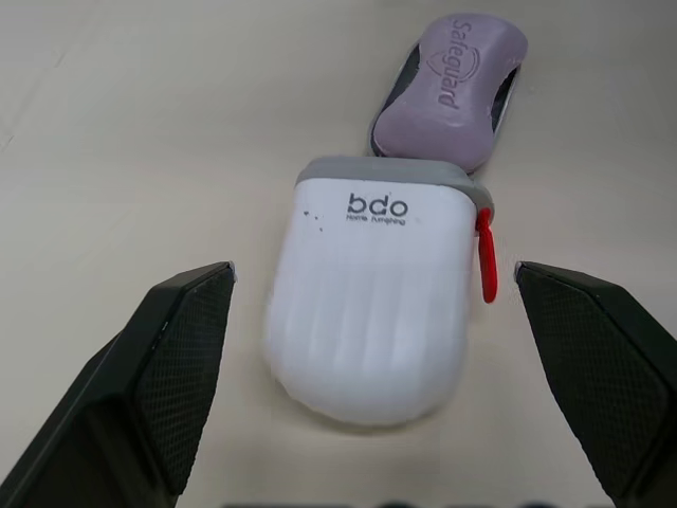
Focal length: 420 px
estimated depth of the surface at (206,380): 81 mm
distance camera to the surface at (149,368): 61 mm
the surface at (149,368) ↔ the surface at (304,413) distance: 71 mm
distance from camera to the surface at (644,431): 61 mm
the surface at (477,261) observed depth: 147 mm
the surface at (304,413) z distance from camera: 123 mm
